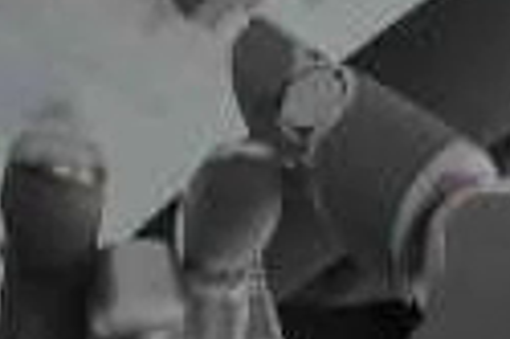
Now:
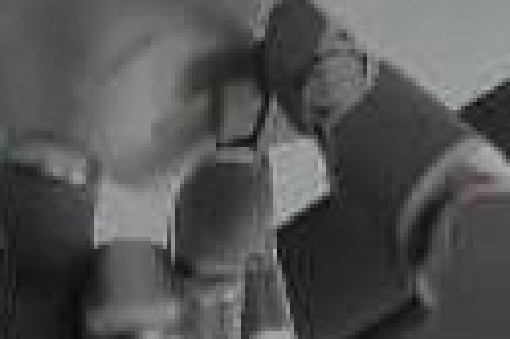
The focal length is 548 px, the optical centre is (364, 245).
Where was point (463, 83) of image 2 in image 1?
out of view
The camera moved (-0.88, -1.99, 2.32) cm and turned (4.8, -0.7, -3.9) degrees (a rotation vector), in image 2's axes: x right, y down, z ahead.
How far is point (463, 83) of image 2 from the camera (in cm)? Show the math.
Match in image 1: out of view, so can't triangulate
Depth by eye: about 21.2 cm
